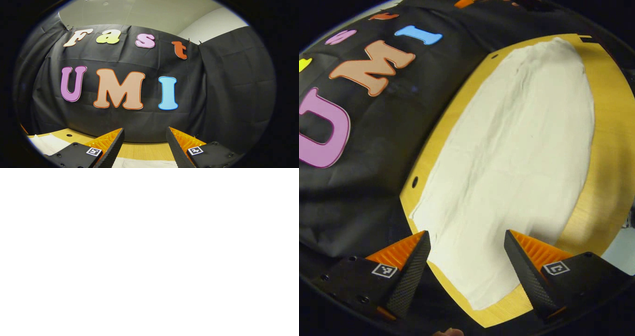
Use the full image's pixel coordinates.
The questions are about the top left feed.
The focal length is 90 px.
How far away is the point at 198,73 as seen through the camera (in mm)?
803

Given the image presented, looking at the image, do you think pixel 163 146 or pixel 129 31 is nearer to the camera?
pixel 163 146

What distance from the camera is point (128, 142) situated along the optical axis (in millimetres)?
509

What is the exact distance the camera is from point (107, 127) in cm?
47.8

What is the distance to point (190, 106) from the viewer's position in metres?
0.682

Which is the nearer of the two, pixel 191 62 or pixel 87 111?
pixel 87 111

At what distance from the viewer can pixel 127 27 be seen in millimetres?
713

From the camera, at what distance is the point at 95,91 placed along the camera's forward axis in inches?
19.91

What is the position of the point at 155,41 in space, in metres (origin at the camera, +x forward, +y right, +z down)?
(0.751, 0.061, -0.455)

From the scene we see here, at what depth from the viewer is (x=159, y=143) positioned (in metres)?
0.555

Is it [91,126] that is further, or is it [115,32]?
[115,32]

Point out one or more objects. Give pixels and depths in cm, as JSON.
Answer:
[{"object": "wooden table", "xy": [145, 150], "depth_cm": 42.3}, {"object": "black cloth wall", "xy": [217, 100], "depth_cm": 66.6}]

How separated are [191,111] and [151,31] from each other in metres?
0.976

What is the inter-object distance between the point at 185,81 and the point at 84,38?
1.063 meters

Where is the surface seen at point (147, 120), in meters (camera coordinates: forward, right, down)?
(0.556, -0.013, 0.284)

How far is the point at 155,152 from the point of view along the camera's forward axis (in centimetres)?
41.1

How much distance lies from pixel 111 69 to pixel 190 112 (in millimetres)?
740

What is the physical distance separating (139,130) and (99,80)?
47.7cm
